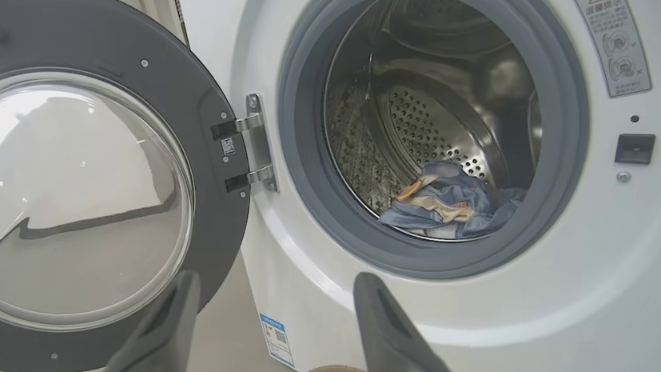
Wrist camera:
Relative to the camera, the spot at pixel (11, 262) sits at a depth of 356 mm.
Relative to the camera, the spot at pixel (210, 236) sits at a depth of 493 mm.
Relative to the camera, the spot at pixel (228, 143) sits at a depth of 489 mm.
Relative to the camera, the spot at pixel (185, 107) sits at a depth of 442 mm.
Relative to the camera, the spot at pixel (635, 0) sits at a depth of 280 mm.
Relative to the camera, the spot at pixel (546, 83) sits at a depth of 324 mm.
